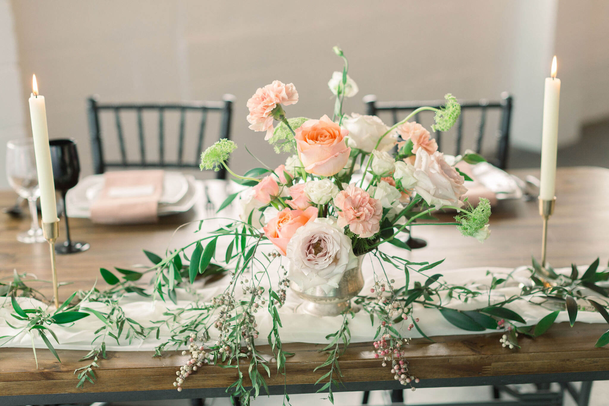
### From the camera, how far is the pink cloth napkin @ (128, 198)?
1.65 metres

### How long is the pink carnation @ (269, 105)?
0.08 metres

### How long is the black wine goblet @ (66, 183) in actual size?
0.19 metres

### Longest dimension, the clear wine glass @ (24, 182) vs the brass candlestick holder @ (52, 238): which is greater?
the clear wine glass

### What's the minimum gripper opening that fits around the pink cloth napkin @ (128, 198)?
0.11 metres

